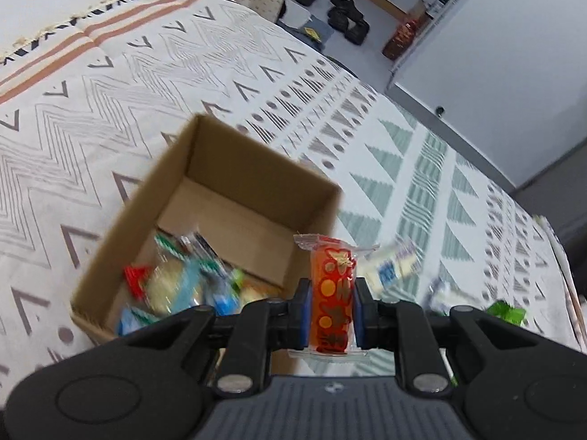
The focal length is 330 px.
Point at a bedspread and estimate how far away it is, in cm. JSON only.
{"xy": [78, 112], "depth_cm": 30.4}
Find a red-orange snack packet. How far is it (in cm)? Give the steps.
Pixel: (332, 256)
Opposite edges: (325, 236), (325, 353)
Span in the image = 353 - 236 = 117 px
Actual span ≈ 5.2 cm
Distance = focal length × actual span / span in the image = 330 × 5.2 / 117 = 14.7 cm
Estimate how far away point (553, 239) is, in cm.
71.1
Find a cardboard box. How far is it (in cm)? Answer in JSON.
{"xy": [220, 183], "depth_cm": 32.9}
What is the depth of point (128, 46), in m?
0.396
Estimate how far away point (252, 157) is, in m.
0.294
